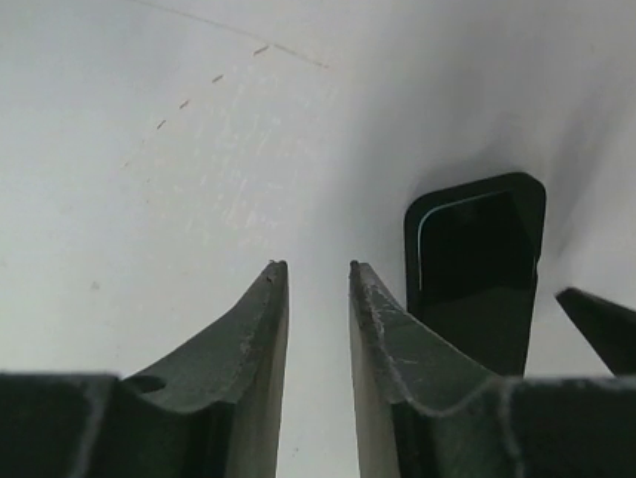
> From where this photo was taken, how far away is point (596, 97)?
0.284 m
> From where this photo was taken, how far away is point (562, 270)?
0.338 m
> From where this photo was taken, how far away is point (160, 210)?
0.230 m
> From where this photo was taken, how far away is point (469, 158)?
0.273 m
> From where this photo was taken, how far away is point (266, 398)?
0.110 m
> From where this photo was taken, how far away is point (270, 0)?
0.206 m
